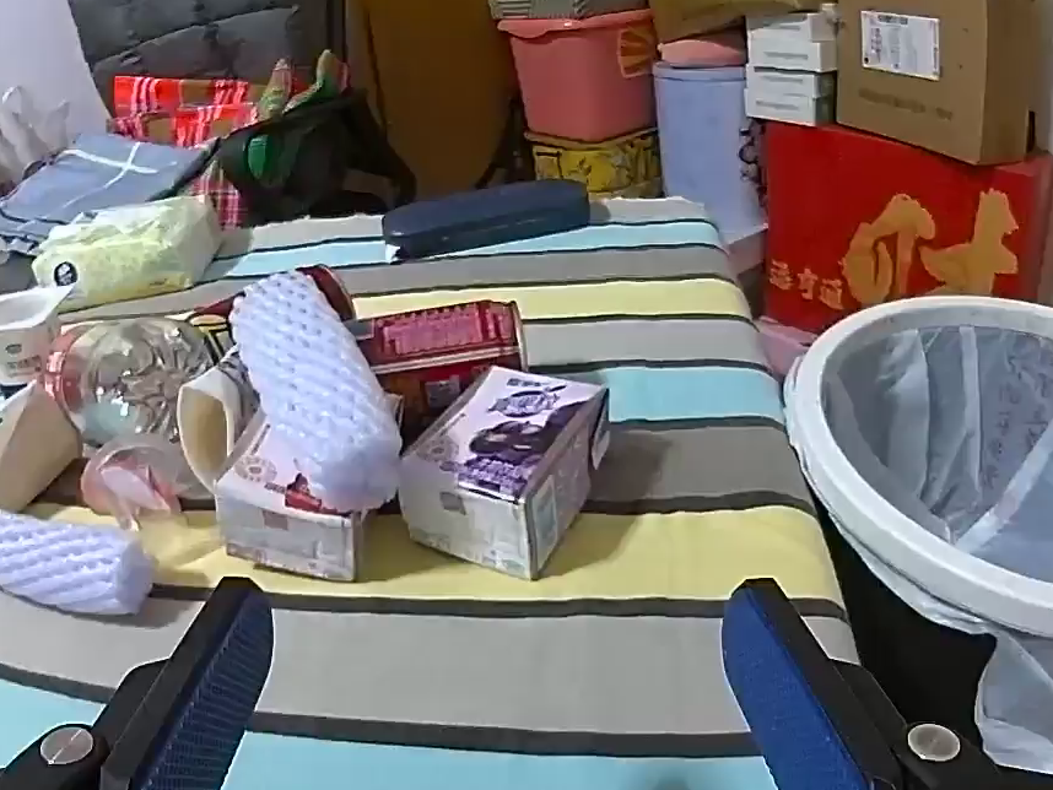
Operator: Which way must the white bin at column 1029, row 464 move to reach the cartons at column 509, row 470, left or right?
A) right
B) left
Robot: B) left
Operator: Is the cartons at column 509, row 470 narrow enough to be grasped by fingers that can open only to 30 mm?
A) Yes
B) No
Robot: B) No
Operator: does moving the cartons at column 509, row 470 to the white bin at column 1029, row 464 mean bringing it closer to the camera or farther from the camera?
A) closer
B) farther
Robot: B) farther
